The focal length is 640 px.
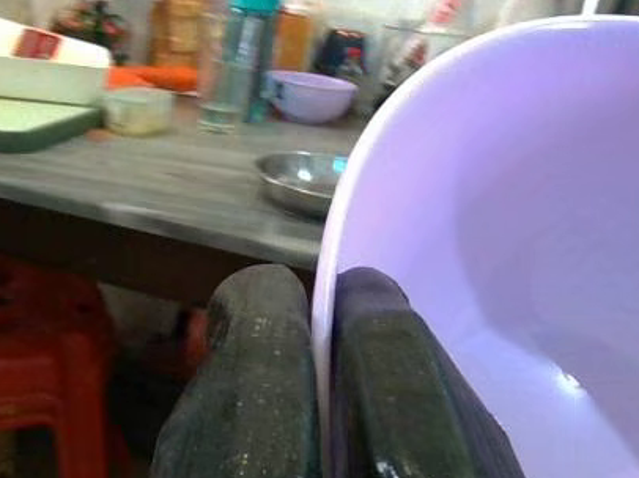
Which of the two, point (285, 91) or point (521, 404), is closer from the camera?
point (521, 404)

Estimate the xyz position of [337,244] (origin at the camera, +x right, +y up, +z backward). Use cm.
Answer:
(0.2, -0.1, -9.5)

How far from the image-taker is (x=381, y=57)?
42.96 inches

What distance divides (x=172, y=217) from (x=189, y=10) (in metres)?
0.645

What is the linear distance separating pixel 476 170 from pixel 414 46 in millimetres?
978

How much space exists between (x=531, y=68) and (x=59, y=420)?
840 millimetres

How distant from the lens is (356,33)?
106.9cm

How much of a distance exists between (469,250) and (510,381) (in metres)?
0.030

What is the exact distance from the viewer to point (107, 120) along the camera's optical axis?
0.764 metres

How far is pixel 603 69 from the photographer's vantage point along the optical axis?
12.9cm

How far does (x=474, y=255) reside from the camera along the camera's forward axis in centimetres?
13.8

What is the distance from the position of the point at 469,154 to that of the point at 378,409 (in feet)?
0.241

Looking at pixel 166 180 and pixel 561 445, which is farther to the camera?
pixel 166 180

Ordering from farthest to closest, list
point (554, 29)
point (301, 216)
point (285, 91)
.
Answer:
1. point (285, 91)
2. point (301, 216)
3. point (554, 29)

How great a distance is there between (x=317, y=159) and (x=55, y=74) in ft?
1.113

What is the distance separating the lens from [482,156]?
0.420 feet

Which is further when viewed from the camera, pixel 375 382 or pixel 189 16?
pixel 189 16

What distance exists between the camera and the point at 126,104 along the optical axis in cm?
75.0

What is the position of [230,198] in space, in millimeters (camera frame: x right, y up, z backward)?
(-84, 38, -602)

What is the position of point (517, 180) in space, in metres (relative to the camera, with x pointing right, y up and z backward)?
(0.040, 0.012, -0.136)

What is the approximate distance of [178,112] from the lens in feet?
2.991

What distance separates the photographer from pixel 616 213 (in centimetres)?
14.4

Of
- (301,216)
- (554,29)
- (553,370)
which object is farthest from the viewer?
(301,216)
